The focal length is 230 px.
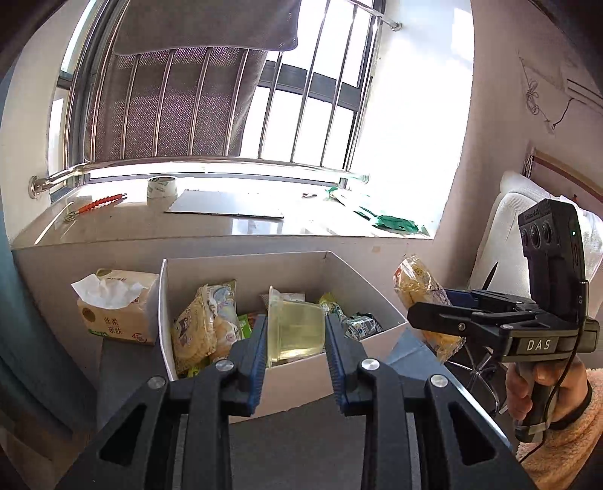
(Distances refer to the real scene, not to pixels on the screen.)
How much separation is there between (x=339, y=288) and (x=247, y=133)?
25.68 inches

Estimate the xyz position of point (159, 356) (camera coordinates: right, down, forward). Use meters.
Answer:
(-0.207, 0.142, 0.284)

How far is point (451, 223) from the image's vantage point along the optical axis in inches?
27.21

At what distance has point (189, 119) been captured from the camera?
610mm

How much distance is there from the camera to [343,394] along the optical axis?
7.0 centimetres

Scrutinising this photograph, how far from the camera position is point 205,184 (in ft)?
2.400

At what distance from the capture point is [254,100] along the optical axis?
67.2 cm

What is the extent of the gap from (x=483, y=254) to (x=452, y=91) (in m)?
0.584

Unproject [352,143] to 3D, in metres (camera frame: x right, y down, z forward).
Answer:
(0.254, -0.540, 0.946)

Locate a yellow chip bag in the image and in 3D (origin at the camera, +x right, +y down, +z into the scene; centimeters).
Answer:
(192, 332), at (-12.0, 8.1, 23.9)

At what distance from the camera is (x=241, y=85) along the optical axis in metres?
0.606

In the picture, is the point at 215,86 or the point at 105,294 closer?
the point at 105,294

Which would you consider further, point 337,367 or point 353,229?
point 353,229

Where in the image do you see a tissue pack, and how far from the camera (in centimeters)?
(117, 305), 23.7 centimeters

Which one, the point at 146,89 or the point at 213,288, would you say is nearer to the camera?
the point at 213,288

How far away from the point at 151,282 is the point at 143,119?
62.5 cm

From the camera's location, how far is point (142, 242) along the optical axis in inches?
13.55

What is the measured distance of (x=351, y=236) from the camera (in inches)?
20.91

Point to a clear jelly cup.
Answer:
(296, 328)

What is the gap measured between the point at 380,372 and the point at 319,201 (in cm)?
74.2

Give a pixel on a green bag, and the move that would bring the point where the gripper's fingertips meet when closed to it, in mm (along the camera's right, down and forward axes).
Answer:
[396, 222], offset (307, -154, 537)

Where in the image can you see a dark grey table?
(302, 445)

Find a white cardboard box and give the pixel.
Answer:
[286,381]
